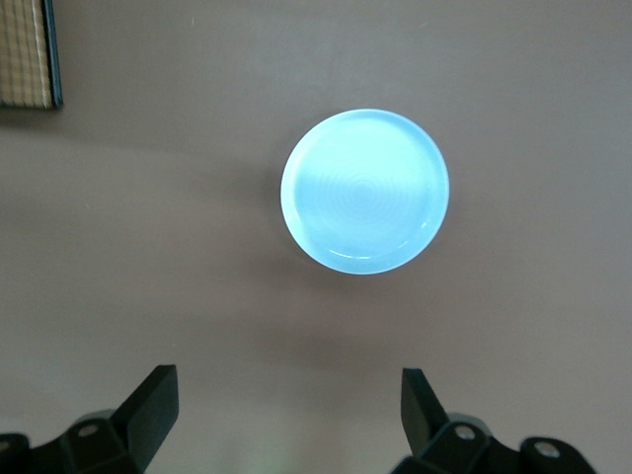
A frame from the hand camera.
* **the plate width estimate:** 18.5cm
